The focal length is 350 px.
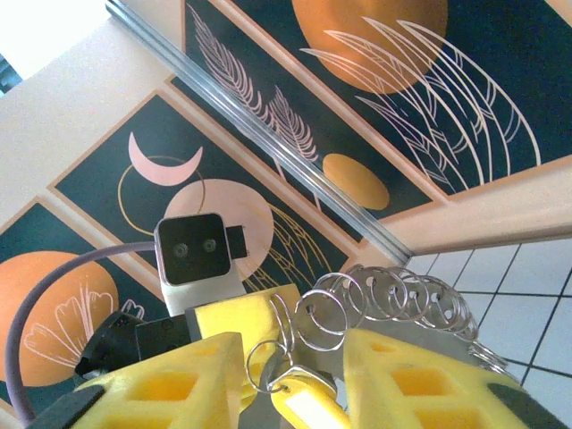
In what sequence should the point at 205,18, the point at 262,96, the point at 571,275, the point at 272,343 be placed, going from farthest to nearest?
the point at 262,96 → the point at 205,18 → the point at 571,275 → the point at 272,343

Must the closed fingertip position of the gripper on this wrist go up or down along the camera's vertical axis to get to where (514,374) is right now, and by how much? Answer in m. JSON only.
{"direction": "down", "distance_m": 0.153}

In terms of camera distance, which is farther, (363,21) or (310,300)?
(363,21)

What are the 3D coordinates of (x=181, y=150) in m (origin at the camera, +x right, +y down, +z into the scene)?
(-0.242, -0.158, 0.822)

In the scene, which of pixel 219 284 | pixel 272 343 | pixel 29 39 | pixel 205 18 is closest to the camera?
pixel 272 343

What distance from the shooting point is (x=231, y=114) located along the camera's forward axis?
0.852m

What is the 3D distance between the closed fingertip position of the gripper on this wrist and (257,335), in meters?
0.045

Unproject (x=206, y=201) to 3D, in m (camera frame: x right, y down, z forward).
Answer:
(-0.184, -0.039, 0.817)

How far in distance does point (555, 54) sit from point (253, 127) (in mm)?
614

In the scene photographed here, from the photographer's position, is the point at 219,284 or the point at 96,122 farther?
the point at 96,122

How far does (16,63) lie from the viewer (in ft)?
6.707

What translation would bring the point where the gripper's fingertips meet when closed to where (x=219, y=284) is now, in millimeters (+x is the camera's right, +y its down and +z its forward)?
(-44, 8, 131)

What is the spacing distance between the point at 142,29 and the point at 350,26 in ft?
1.877

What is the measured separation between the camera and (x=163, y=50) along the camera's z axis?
0.827 metres

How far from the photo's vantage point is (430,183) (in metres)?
0.638

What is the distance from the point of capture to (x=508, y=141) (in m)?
0.468

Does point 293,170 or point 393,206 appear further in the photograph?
point 293,170

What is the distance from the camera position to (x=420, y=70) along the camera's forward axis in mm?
469

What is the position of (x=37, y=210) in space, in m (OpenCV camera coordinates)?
(-0.509, -0.016, 0.718)

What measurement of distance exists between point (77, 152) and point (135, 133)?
0.416 ft

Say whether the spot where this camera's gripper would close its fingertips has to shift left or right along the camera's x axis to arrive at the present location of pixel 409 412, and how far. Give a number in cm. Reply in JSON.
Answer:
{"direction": "right", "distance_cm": 1.8}

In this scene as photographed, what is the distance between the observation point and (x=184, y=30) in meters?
0.750

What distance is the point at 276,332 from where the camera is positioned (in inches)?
5.25

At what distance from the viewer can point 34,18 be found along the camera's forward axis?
1241mm

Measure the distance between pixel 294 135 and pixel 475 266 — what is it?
45.8 centimetres

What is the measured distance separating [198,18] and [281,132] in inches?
11.38

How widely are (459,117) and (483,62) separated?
91mm
